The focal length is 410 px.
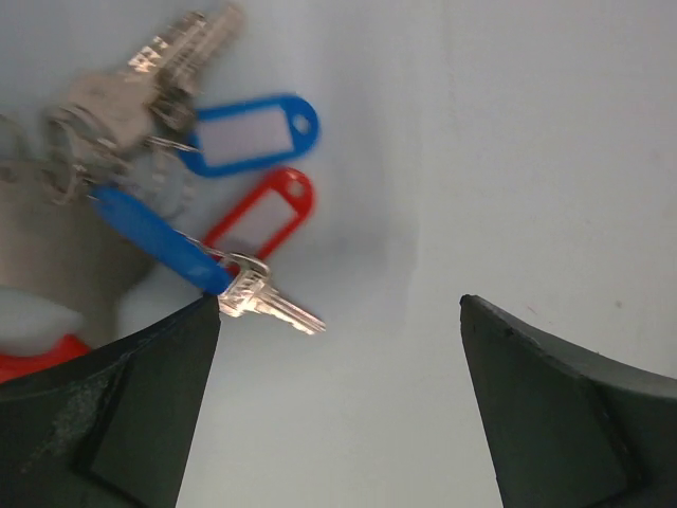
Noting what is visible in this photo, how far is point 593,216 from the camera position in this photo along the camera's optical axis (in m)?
0.220

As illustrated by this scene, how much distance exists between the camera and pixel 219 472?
0.569 ft

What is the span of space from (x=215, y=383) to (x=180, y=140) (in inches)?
3.62

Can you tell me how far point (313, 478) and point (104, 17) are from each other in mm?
198

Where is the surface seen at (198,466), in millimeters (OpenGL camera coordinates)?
(-59, -86, -169)

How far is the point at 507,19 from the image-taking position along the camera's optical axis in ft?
0.549

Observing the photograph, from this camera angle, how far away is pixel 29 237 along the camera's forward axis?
0.122 metres

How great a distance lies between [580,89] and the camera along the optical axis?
0.192 metres

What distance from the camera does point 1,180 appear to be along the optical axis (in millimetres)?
115

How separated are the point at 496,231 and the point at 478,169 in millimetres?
32

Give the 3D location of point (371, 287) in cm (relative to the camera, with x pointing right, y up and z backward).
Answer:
(1.3, -1.3, -17.8)

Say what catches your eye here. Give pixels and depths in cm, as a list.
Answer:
- blue tag (249, 134): 14.1 cm
- grey strap (58, 254): 12.7 cm
- small silver key (270, 304): 16.1 cm
- red tag (261, 217): 15.0 cm

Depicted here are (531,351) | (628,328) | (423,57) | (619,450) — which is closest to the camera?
(619,450)

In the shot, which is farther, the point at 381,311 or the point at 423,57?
the point at 381,311

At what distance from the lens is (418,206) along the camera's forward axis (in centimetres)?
17.6

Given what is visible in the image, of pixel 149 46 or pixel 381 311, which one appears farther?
pixel 381 311

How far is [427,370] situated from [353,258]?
2.95 inches

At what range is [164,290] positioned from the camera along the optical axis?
0.144 m
